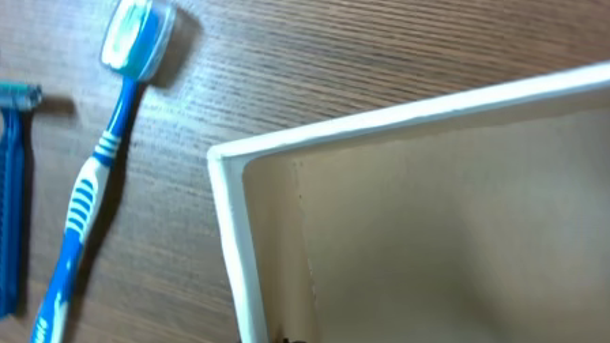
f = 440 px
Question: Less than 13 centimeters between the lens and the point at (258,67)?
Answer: Nope

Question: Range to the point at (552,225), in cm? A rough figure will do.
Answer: 16 centimeters, roughly.

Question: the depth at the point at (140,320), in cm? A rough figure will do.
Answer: I'd say 20 centimeters.

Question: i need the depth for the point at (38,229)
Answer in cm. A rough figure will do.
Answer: The depth is 21 centimeters.

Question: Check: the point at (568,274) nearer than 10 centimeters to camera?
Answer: Nope

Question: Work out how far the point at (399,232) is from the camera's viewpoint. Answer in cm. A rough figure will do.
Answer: About 17 centimeters from the camera.

